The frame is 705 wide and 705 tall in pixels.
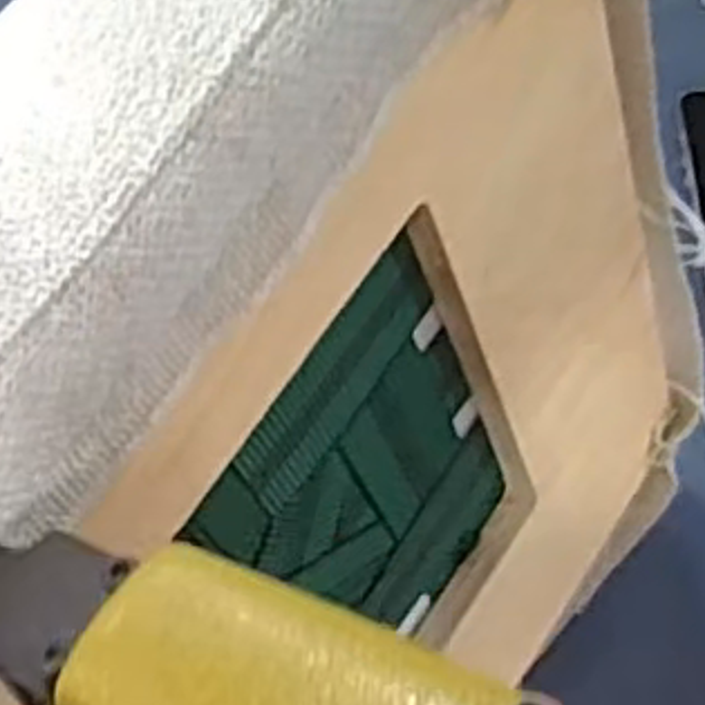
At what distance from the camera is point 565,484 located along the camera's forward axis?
1.940 ft

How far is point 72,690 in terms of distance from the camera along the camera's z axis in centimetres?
24.7

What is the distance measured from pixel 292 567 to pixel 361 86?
0.581ft

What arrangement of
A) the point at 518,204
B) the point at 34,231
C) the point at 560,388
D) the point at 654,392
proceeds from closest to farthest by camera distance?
the point at 34,231 → the point at 518,204 → the point at 560,388 → the point at 654,392

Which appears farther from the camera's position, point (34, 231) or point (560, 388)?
point (560, 388)

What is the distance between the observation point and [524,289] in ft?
1.567

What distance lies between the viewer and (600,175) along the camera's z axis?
1.616 ft

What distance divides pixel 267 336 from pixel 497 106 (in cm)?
10.9

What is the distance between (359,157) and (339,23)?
4.2 cm

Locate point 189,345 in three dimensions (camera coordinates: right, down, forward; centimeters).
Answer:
(-4.0, -0.2, 33.0)

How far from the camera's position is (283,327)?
36.5cm

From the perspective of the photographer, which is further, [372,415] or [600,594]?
[600,594]

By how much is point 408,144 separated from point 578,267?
0.150m

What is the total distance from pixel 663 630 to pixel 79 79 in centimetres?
47.0

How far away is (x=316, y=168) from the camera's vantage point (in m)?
0.342

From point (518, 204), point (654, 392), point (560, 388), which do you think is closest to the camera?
point (518, 204)

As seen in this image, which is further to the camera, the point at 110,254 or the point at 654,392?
the point at 654,392

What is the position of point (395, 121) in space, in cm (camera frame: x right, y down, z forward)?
(1.2, -6.3, 36.7)

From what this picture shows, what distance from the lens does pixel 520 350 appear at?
1.619 feet

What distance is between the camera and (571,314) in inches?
20.46

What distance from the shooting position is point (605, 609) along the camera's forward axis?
2.204 feet

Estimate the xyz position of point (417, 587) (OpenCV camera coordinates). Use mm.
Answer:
(26, 93, 541)

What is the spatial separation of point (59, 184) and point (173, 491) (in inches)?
3.85
